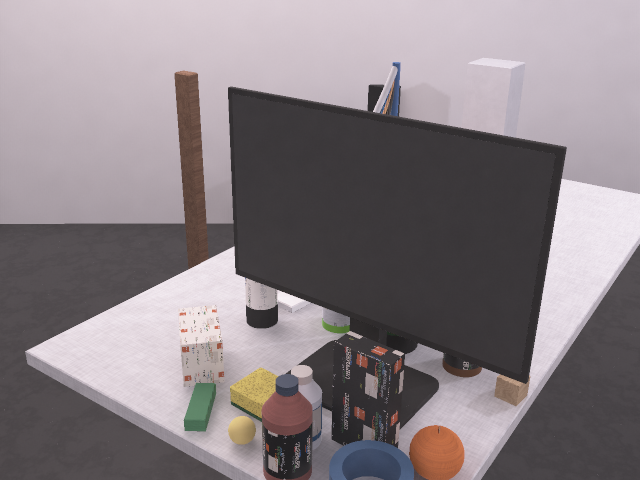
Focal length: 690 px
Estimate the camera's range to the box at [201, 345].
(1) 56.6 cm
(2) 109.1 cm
2
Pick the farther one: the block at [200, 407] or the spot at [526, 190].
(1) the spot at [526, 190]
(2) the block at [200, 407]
2
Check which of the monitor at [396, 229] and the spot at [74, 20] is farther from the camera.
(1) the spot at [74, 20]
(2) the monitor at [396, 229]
1
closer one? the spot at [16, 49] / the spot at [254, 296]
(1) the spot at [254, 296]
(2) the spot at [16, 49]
1
